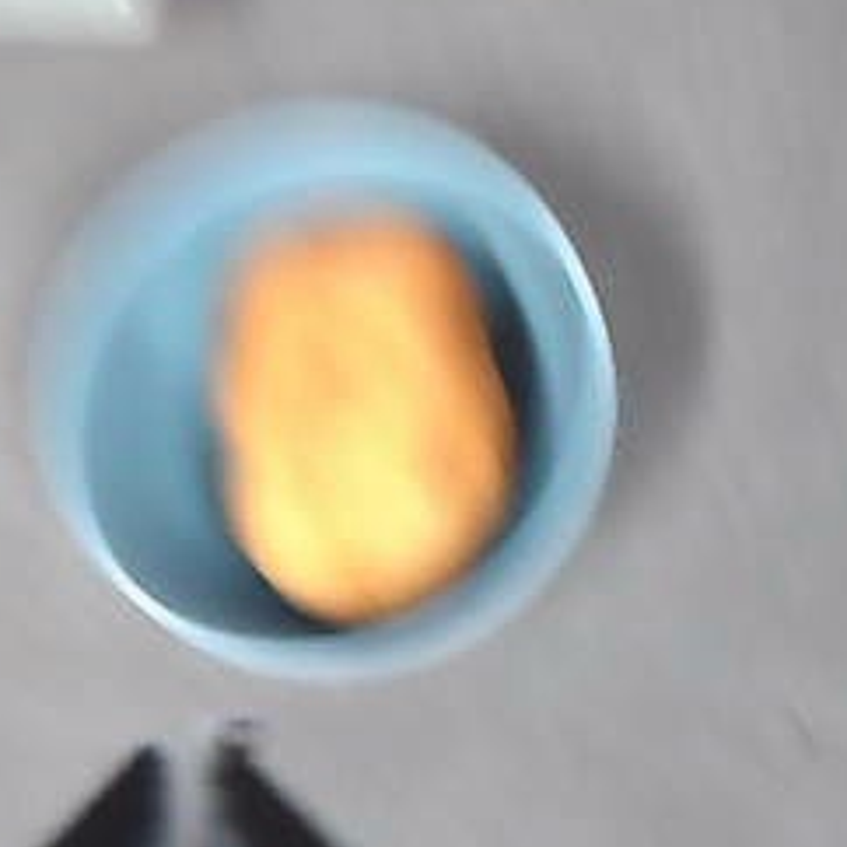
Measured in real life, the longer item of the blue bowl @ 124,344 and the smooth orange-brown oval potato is the blue bowl.
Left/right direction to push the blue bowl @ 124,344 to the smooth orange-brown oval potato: right.
